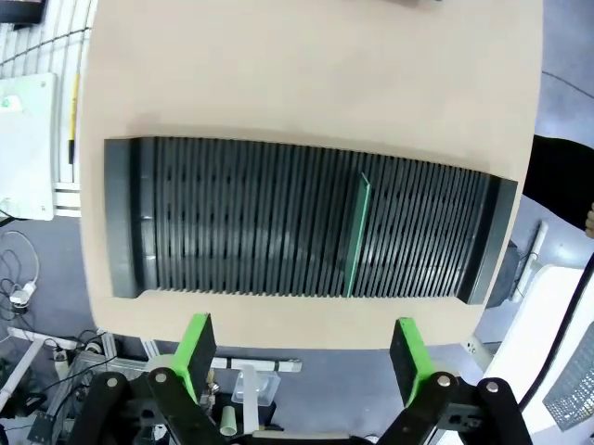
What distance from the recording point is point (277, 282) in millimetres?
387

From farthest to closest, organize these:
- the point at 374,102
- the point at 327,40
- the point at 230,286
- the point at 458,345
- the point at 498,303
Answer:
the point at 458,345 → the point at 498,303 → the point at 230,286 → the point at 374,102 → the point at 327,40

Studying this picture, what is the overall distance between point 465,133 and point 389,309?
260mm

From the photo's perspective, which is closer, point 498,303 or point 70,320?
point 498,303

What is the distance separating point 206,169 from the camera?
33.2cm

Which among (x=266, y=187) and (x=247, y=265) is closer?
(x=266, y=187)

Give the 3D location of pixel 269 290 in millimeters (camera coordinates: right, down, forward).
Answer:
(-33, 71, 388)

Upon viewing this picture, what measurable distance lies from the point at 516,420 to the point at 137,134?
0.39m

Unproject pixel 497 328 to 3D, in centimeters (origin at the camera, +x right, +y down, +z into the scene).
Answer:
(125.4, 61.1, 174.9)

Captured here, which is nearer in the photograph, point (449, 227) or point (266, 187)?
point (266, 187)

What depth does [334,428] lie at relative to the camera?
73.23 inches

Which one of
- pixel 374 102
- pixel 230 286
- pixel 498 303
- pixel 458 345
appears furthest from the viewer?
pixel 458 345

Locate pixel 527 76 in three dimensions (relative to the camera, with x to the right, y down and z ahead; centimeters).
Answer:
(32.8, -22.0, 35.4)

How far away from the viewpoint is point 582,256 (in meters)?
1.67

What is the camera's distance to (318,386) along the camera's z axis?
1680mm

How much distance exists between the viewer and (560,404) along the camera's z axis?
0.61m

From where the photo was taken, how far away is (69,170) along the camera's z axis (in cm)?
44.4

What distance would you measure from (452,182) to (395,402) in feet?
6.27

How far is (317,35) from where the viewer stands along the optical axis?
1.037ft

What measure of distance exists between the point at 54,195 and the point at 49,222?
1.00m

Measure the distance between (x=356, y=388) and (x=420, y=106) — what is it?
174.3 centimetres

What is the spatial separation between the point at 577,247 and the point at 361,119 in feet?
7.25

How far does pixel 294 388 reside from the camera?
1.67 meters
